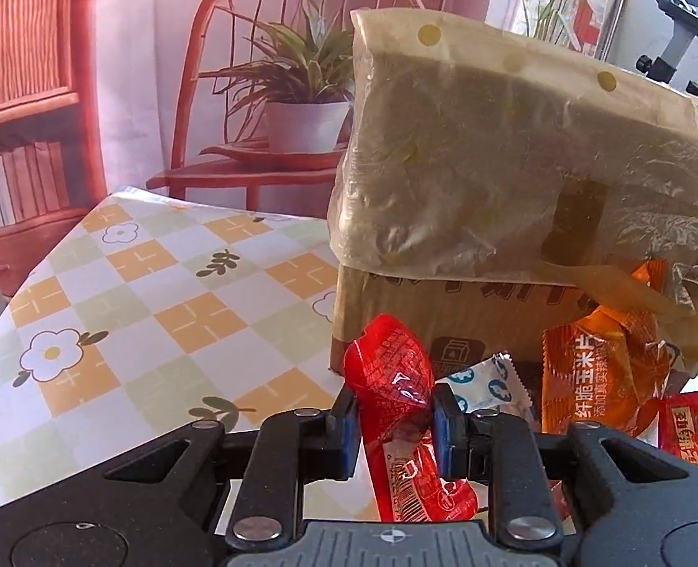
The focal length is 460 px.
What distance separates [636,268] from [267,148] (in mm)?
574

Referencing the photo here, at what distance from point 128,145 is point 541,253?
0.56 metres

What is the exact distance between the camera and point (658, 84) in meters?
0.18

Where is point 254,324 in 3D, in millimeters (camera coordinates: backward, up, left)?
(-353, -31, 73)

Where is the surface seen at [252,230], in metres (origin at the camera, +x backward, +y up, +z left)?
(-0.467, 0.054, 0.099)

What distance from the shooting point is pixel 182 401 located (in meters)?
0.28

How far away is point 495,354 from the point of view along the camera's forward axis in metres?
0.28

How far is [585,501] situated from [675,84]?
5.007 feet

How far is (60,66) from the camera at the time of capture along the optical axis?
45.0cm

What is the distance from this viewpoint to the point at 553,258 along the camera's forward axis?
0.24 m

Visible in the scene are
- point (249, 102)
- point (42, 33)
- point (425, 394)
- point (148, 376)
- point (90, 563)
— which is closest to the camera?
point (90, 563)

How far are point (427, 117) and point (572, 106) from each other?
0.232ft

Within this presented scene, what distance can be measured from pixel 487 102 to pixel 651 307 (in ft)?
0.44

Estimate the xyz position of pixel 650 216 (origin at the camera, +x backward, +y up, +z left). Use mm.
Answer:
(-219, 38, -168)

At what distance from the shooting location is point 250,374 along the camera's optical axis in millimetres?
311

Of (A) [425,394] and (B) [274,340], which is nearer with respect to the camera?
(A) [425,394]

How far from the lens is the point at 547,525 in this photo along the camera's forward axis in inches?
2.28

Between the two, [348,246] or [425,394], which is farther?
[348,246]

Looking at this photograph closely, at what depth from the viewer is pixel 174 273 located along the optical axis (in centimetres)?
39.5

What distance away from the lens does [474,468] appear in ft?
0.31

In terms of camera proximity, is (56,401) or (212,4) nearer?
(56,401)

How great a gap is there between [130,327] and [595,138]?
0.34 m

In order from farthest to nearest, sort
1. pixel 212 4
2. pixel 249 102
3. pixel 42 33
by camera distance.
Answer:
pixel 249 102
pixel 212 4
pixel 42 33
